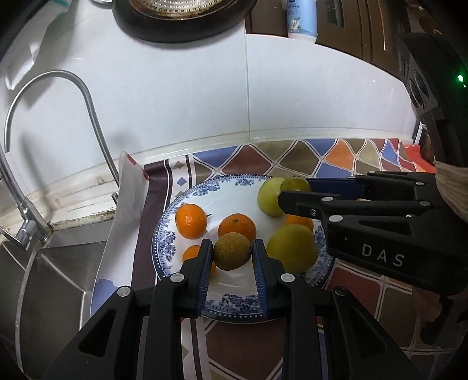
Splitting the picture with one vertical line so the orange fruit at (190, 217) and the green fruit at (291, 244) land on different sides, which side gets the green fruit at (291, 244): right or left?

right

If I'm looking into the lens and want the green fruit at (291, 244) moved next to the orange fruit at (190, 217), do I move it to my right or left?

right

